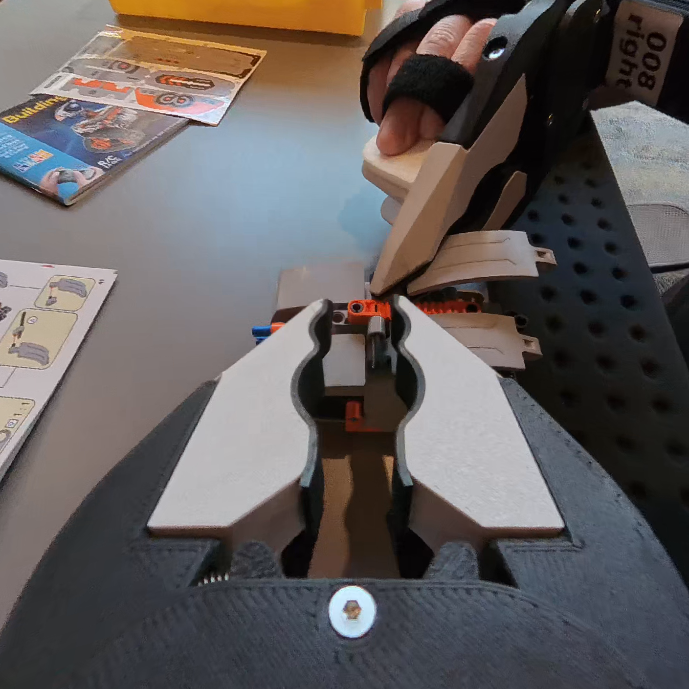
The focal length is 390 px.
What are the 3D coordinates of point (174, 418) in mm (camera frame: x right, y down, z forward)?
(-36, 16, 87)

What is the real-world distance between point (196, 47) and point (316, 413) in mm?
412

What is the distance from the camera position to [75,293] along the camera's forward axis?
24.3 centimetres

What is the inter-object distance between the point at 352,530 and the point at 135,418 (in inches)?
4.79

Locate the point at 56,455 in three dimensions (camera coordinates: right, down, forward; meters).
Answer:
(-0.137, 0.053, 0.196)

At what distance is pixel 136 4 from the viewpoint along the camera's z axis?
0.415 m

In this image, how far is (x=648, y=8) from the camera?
0.502 feet

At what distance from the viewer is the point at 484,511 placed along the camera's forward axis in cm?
6.5

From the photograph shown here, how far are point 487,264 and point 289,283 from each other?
0.088 meters

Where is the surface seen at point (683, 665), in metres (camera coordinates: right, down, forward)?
(0.042, 0.040, 0.047)

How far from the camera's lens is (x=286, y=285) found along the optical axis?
0.603ft

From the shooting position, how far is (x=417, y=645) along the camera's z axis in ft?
0.156

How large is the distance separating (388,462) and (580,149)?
28.0 centimetres

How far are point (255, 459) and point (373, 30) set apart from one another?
51.0 cm

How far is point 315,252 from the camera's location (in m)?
0.263

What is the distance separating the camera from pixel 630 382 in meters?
0.195

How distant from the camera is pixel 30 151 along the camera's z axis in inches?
11.86

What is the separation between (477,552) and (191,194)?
0.299 meters
